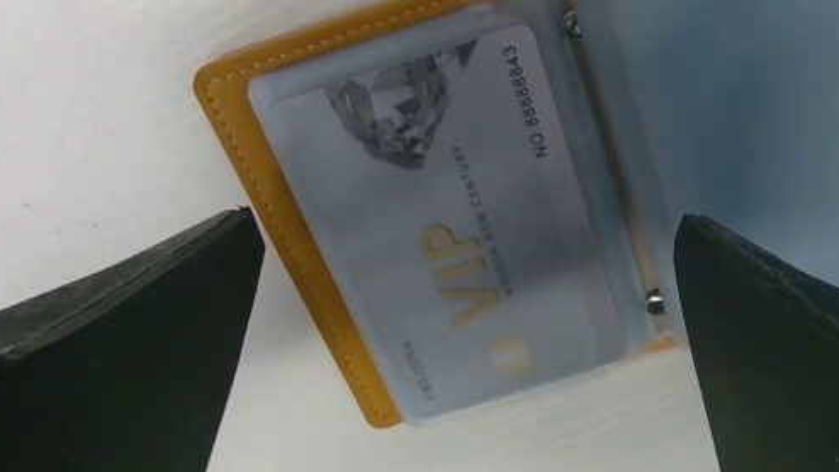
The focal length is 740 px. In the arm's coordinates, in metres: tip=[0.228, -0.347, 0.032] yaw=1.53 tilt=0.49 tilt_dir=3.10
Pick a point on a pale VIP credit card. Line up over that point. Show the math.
Pale VIP credit card: at (420, 143)
Spot straight below the gripper: (471, 206)
Offset right in the picture ≈ -0.010 m
Offset up in the picture ≈ 0.015 m
Picture right, in the arm's axes = (cos(yaw), sin(yaw)) = (cos(1.53), sin(1.53)) = (0.041, 0.999)
Picture up, in the arm's axes = (-sin(yaw), cos(yaw)) = (-0.999, 0.041)
Move = offset right · picture right + offset up · picture up = -0.010 · (0.041, 0.999) + 0.015 · (-0.999, 0.041) = (-0.015, -0.009) m
Target = tip + move = (0.228, -0.347) + (-0.015, -0.009) = (0.213, -0.356) m
Length of the move = √((-0.015)² + (-0.009)²) = 0.017 m
Lined up before the move (within 0.02 m)? 0.017 < 0.02, so yes
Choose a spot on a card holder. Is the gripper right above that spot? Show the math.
Card holder: at (724, 60)
Spot straight below the gripper: (471, 206)
Offset right in the picture ≈ 0.051 m
Offset up in the picture ≈ 0.032 m
Picture right, in the arm's axes = (cos(yaw), sin(yaw)) = (cos(1.53), sin(1.53)) = (0.041, 0.999)
Picture up, in the arm's axes = (-sin(yaw), cos(yaw)) = (-0.999, 0.041)
Move = offset right · picture right + offset up · picture up = 0.051 · (0.041, 0.999) + 0.032 · (-0.999, 0.041) = (-0.030, 0.052) m
Target = tip + move = (0.228, -0.347) + (-0.030, 0.052) = (0.198, -0.295) m
Length of the move = √((-0.030)² + 0.052²) = 0.060 m
Lined up (within 0.02 m)? 0.060 ≥ 0.02, so no
